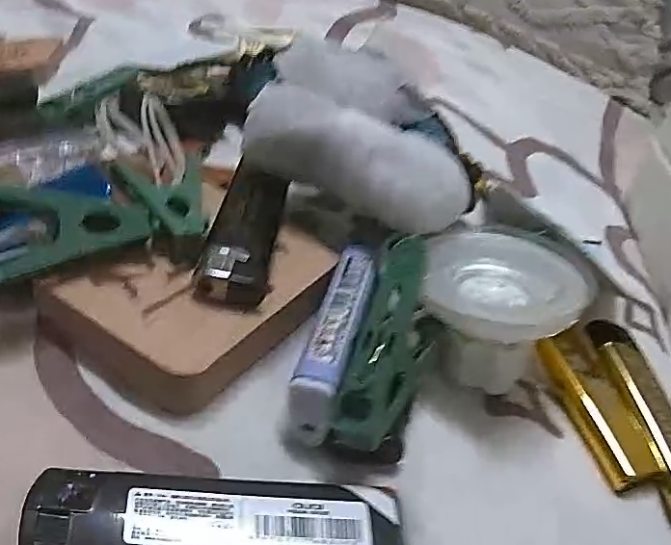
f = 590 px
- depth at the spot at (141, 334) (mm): 138
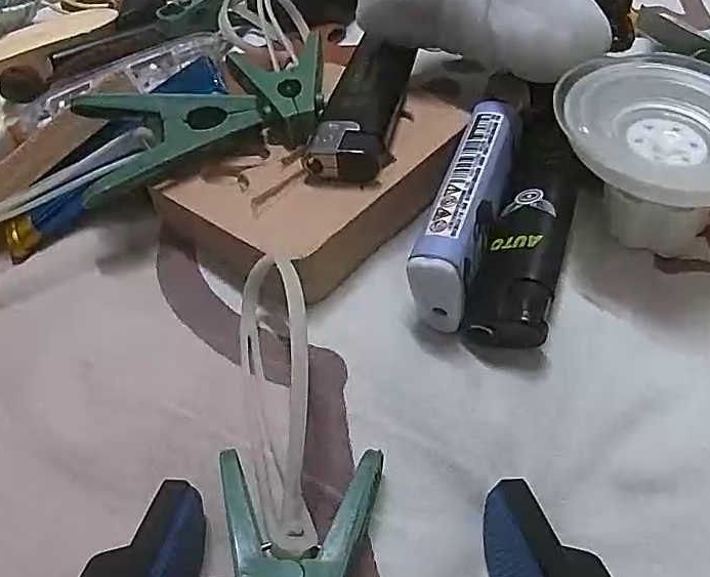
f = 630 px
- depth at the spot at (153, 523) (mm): 96
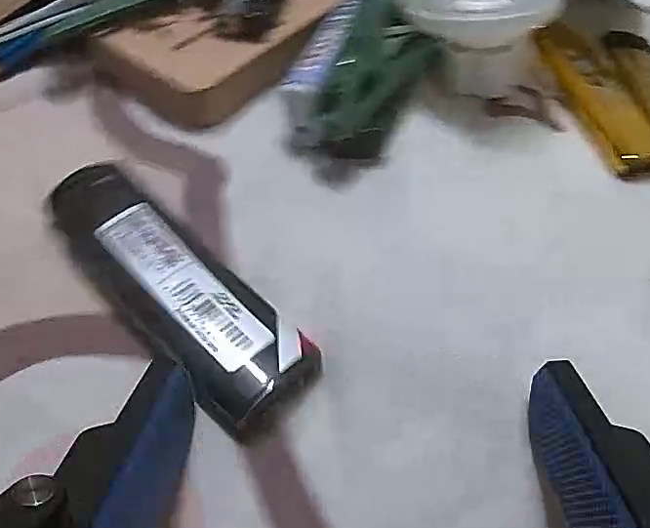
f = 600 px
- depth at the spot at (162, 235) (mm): 138
